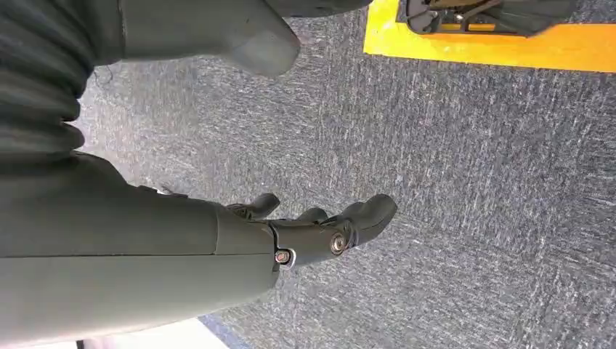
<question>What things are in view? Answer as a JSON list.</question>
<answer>["dark robot hand and arm", "grey carpet", "yellow-orange strip", "dark object on the strip", "white surface at the bottom edge"]</answer>
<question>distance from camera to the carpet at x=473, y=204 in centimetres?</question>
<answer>about 53.8 centimeters</answer>
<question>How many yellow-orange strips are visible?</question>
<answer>There is one yellow-orange strip.</answer>
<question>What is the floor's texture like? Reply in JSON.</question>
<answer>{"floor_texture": "flecked, with short light and dark streaks"}</answer>
